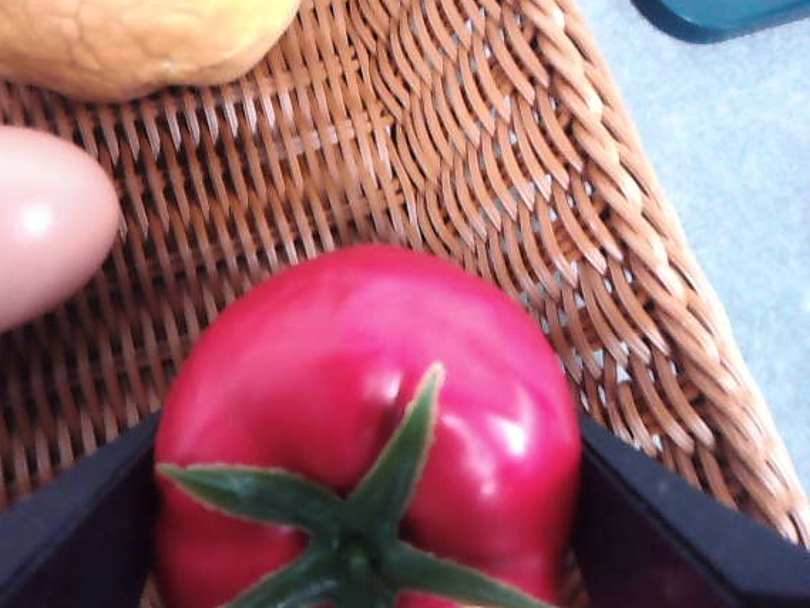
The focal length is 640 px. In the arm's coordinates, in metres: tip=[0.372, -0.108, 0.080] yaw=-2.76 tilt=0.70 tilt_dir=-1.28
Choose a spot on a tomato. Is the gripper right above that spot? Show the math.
Tomato: pixel (369, 409)
Spot straight below the gripper: (370, 422)
Gap right in the image ~ -0.003 m
Gap up in the image ~ -0.002 m
Image right, in the arm's axes = (cos(yaw), sin(yaw)) = (cos(-2.76), sin(-2.76)) = (-0.928, -0.372)
Image up, in the arm's axes = (-sin(yaw), cos(yaw)) = (0.372, -0.928)
Move = gap right * image right + gap up * image up = -0.003 * (-0.928, -0.372) + (-0.002) * (0.372, -0.928) = (0.002, 0.003) m
Goal = tip + move = (0.372, -0.108) + (0.002, 0.003) = (0.374, -0.105) m
Distance to move = sqrt(0.002**2 + 0.003**2) = 0.004 m
Lined up (within 0.02 m)? 0.004 < 0.02, so yes
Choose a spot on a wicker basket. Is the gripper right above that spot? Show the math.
Wicker basket: pixel (527, 137)
Spot straight below the gripper: (370, 422)
Gap right in the image ~ 0.036 m
Gap up in the image ~ 0.064 m
Image right, in the arm's axes = (cos(yaw), sin(yaw)) = (cos(-2.76), sin(-2.76)) = (-0.928, -0.372)
Image up, in the arm's axes = (-sin(yaw), cos(yaw)) = (0.372, -0.928)
Move = gap right * image right + gap up * image up = 0.036 * (-0.928, -0.372) + 0.064 * (0.372, -0.928) = (-0.010, -0.073) m
Goal = tip + move = (0.372, -0.108) + (-0.010, -0.073) = (0.362, -0.181) m
Distance to move = sqrt((-0.010)**2 + (-0.073)**2) = 0.074 m
Lined up (within 0.02 m)? 0.074 >= 0.02, so no
